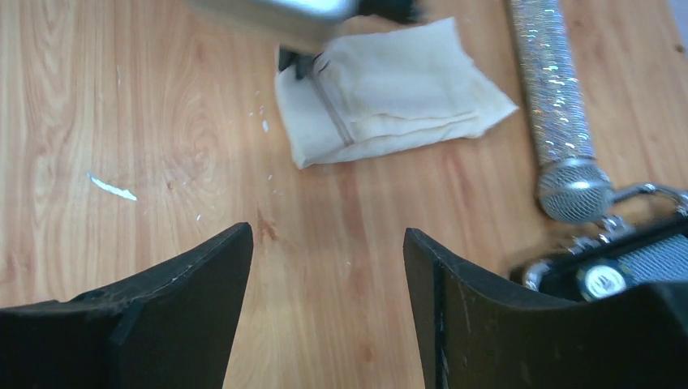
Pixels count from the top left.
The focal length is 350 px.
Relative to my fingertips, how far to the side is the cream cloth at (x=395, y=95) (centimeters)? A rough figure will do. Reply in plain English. The arm's lateral step to align the jaws with the cream cloth at (x=395, y=95) is 5 centimeters to the right.
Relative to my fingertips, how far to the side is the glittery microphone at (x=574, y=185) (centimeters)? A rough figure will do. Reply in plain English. The arm's lateral step to align the jaws with the glittery microphone at (x=574, y=185) is 18 centimeters to the right.
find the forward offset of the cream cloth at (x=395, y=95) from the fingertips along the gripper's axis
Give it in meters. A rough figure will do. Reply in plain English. Along the tool axis, the cream cloth at (x=395, y=95) sits beyond the tool tip by 0.16 meters.
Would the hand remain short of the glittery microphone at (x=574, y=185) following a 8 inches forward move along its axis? No.
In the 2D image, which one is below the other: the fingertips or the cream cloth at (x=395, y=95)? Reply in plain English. The fingertips appear below the cream cloth at (x=395, y=95) in the 2D image.
